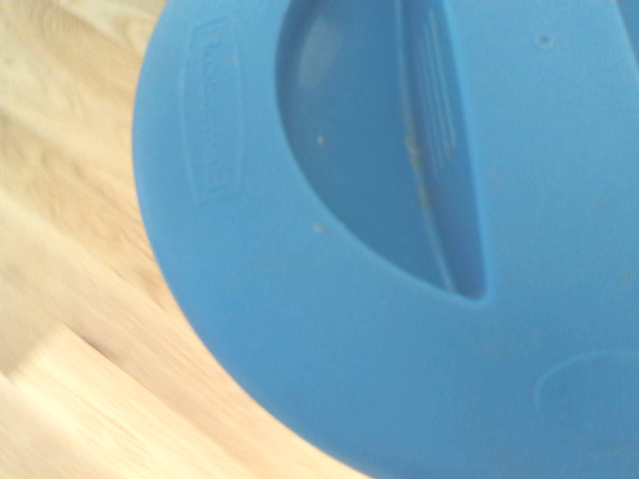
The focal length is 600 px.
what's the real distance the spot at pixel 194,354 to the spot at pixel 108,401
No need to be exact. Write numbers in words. sixty-four millimetres
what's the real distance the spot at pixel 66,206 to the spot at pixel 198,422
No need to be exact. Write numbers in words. one hundred eighty-five millimetres
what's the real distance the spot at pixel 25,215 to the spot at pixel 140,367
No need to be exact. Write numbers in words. one hundred forty-one millimetres
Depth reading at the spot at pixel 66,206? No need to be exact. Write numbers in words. four hundred fifty millimetres
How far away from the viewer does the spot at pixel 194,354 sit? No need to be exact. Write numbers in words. four hundred thirty-one millimetres
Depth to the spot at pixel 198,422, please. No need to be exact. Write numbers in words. four hundred nineteen millimetres
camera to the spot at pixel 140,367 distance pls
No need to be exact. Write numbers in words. four hundred twenty-six millimetres
